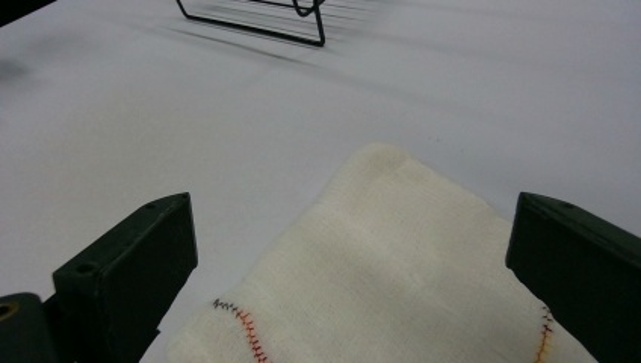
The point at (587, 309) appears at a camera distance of 7 cm.
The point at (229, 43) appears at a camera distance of 32 cm.
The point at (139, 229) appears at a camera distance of 7 cm.
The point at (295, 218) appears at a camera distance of 18 cm.
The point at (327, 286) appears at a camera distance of 15 cm.
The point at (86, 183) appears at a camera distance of 22 cm.
